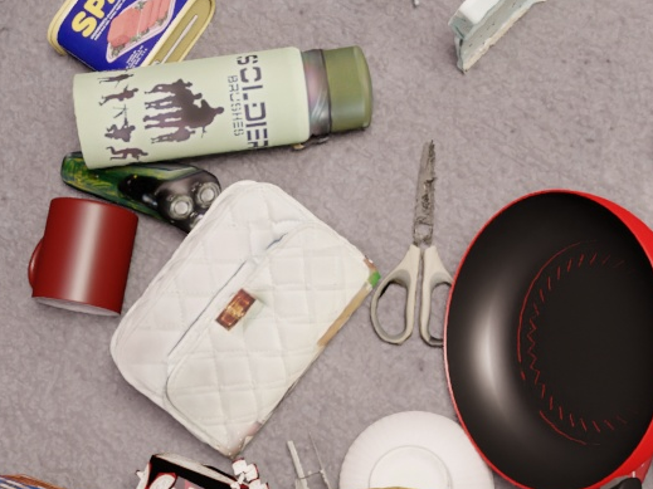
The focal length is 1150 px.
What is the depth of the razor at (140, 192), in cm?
94.3
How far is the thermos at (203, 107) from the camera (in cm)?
91.6
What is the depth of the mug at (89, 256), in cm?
94.9
